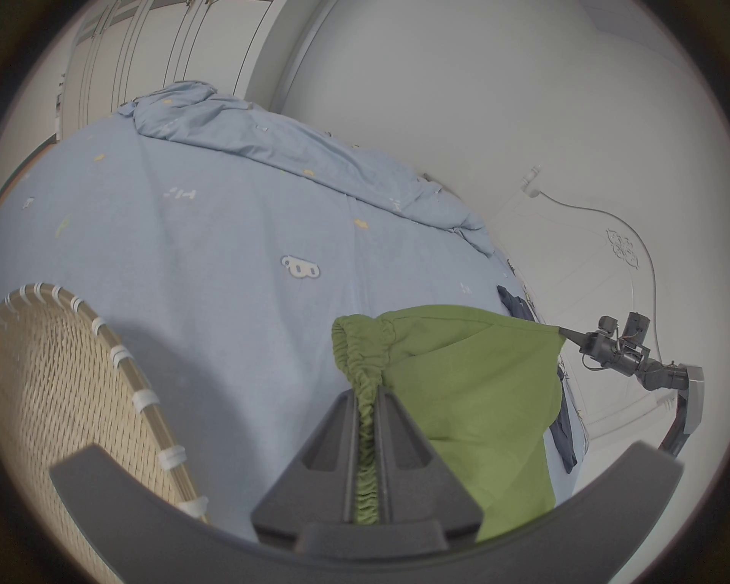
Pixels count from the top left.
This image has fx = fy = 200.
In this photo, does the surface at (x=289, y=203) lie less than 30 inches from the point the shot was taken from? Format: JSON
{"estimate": true}
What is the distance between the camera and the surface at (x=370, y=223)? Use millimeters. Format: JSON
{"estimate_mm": 407}
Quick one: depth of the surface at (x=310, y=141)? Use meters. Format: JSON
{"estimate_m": 0.416}
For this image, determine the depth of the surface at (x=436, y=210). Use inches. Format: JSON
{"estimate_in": 23.7}
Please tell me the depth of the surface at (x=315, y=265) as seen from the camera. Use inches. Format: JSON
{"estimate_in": 10.2}
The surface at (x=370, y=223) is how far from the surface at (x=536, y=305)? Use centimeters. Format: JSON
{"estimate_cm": 97.6}
